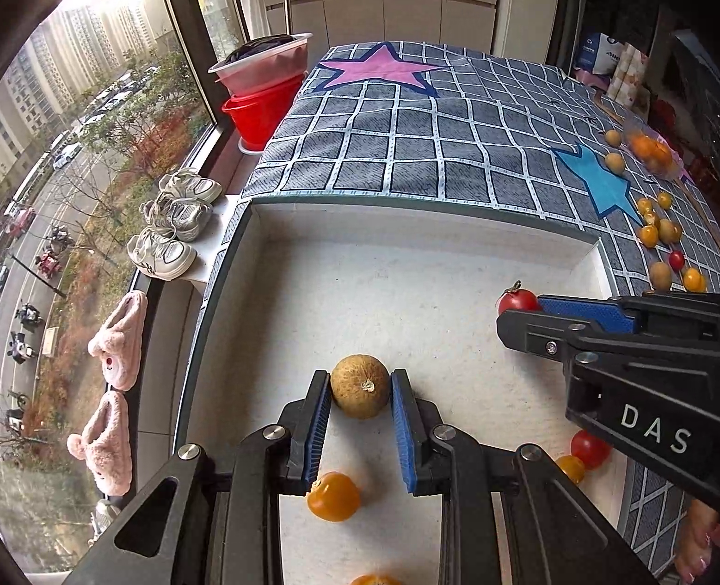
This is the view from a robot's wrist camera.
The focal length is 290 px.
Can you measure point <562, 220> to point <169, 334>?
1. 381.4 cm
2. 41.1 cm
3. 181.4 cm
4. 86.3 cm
4
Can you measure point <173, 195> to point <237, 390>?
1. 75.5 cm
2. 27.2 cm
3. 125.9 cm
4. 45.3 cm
1
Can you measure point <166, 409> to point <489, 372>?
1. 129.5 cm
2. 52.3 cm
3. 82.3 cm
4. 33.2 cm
3
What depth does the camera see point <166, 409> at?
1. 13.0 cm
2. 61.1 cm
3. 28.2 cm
2
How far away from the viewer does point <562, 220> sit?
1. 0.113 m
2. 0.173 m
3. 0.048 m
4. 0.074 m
2
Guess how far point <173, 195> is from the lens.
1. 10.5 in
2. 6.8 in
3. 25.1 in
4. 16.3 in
3
